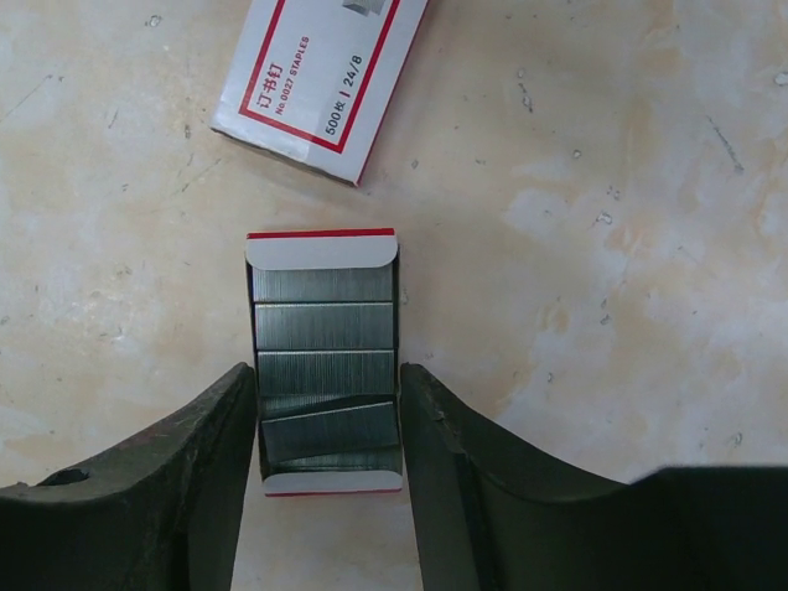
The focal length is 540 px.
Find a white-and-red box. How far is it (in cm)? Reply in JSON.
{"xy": [322, 48], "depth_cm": 12.6}
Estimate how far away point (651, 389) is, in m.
0.15
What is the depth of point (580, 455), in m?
0.16
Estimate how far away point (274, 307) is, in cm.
13.7
